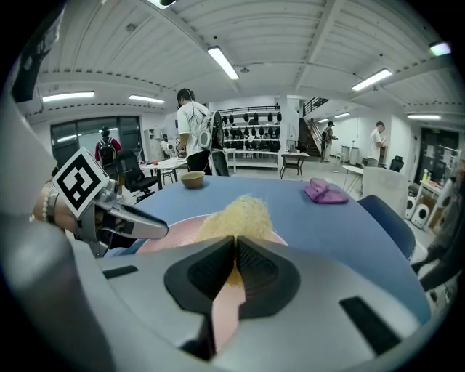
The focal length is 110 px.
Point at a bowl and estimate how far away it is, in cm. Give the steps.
Location: (192, 180)
Edge pixels: (181, 180), (203, 180)
Apparent size = 203 - 181 = 22 px
Physical size ≈ 9.2 cm
Distance = focal length · physical size / apparent size = 110 · 9.2 / 22 = 46.0 cm
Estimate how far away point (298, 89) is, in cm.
237.4
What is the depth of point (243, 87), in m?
2.809
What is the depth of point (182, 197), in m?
0.377
